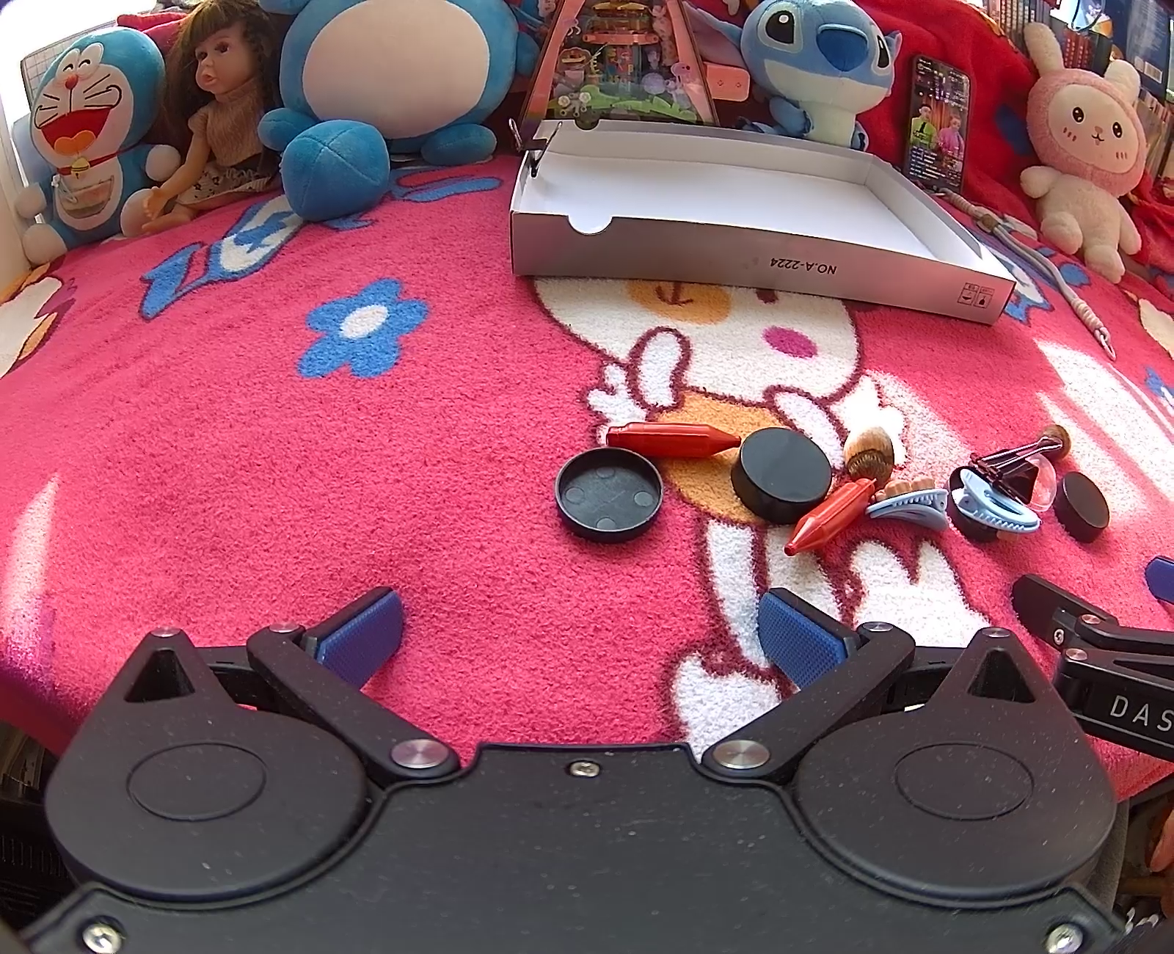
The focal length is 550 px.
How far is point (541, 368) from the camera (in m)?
0.216
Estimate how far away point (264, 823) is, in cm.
4.1
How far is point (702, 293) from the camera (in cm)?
25.5
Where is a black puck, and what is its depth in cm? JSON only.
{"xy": [784, 474], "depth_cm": 16.7}
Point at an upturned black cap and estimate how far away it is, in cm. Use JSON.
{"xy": [609, 494], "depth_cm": 16.9}
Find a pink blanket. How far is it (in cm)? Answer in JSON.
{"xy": [257, 456], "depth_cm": 18.0}
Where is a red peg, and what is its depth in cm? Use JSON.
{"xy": [672, 440], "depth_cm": 17.8}
